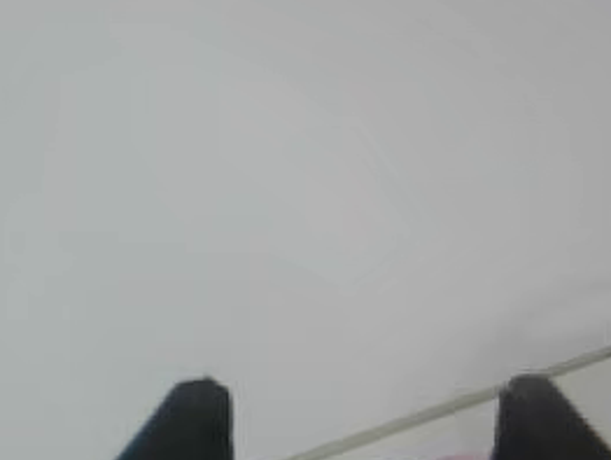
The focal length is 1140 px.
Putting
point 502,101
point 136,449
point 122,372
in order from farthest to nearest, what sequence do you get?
1. point 502,101
2. point 122,372
3. point 136,449

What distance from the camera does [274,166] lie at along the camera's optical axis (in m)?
0.434

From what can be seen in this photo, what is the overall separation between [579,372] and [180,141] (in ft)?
0.563

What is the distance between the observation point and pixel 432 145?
459 millimetres

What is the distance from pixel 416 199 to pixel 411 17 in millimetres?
142

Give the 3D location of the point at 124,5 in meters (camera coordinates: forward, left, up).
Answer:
(0.513, 0.081, 0.101)

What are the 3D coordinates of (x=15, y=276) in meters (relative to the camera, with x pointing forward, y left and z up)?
(0.374, 0.093, -0.015)

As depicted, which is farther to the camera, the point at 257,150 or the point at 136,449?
the point at 257,150

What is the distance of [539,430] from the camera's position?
0.104m

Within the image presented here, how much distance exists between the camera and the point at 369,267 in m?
0.398

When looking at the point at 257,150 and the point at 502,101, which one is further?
the point at 502,101

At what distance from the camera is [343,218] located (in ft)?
1.362

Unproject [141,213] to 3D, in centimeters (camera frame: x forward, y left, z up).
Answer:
(40.4, 5.7, 0.6)

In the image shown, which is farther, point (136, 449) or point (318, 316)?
point (318, 316)

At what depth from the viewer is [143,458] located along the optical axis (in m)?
0.101

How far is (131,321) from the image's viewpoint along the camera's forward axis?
1.197ft

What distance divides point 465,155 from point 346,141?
0.048 metres

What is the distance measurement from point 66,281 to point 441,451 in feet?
0.431

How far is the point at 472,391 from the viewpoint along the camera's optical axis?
1.182 feet

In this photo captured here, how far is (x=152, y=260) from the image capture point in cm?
38.7

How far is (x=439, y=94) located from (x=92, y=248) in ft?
0.579

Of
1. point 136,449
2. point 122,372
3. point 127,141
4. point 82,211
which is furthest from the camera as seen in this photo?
point 127,141

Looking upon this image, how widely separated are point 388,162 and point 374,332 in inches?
3.71
